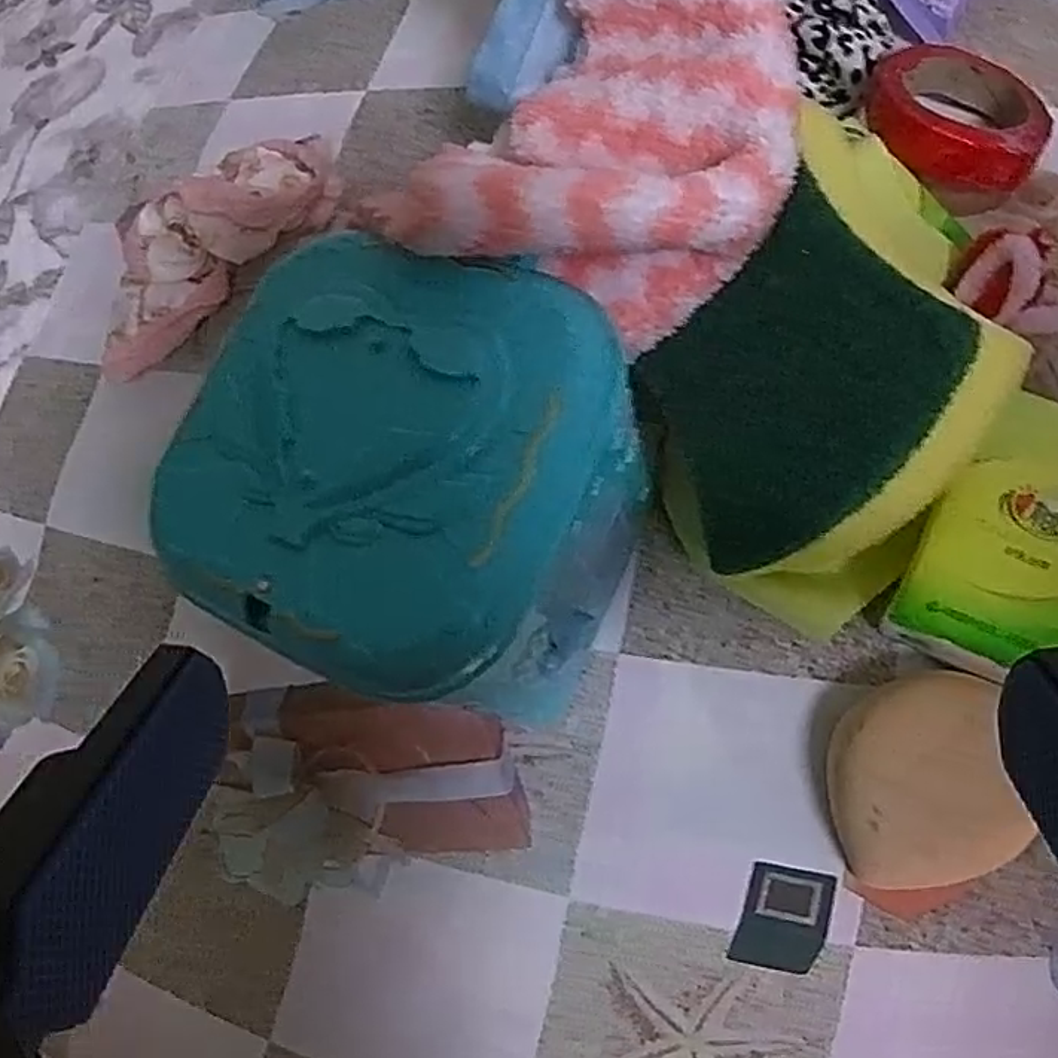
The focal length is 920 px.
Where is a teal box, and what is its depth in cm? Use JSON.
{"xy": [389, 457], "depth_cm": 14.8}
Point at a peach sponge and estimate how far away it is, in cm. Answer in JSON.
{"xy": [924, 783], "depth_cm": 17.4}
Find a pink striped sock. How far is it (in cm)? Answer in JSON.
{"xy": [670, 69], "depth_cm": 18.7}
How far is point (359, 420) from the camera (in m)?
0.153
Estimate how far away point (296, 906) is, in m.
0.197
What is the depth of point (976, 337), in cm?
15.4
